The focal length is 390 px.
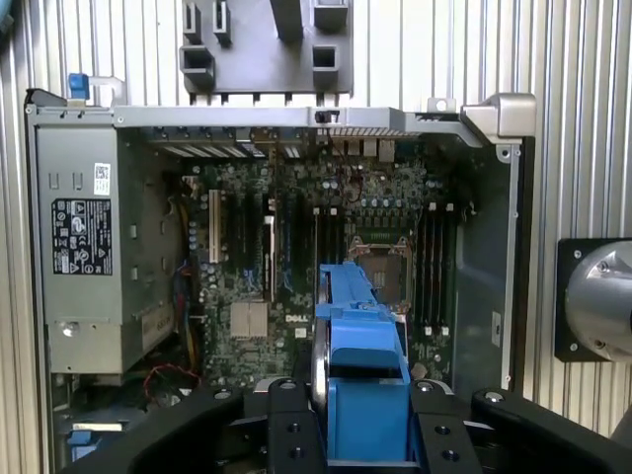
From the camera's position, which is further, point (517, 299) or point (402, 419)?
point (517, 299)

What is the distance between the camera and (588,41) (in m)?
0.472

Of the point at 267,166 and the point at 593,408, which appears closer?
the point at 267,166

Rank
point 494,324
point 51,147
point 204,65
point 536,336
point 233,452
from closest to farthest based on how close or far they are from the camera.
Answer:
point 233,452, point 51,147, point 494,324, point 204,65, point 536,336

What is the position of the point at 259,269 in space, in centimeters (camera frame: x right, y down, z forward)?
(-6.8, 3.2, 47.6)

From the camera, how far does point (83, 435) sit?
0.349 metres

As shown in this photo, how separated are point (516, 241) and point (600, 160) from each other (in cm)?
25.5

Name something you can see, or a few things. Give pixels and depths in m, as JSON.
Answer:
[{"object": "blue bracket", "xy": [359, 335], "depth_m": 0.118}]

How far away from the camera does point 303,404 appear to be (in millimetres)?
105

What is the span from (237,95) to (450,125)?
0.268m

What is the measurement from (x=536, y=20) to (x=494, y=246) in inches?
12.07

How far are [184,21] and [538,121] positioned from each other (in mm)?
440

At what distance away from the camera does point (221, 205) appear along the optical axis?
470mm

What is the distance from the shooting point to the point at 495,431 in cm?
10.8

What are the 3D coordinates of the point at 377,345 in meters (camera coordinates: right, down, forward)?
(0.018, 0.030, 0.114)

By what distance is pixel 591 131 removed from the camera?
1.576 feet

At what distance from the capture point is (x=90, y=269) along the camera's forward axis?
0.329 metres

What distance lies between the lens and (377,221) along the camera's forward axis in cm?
46.7
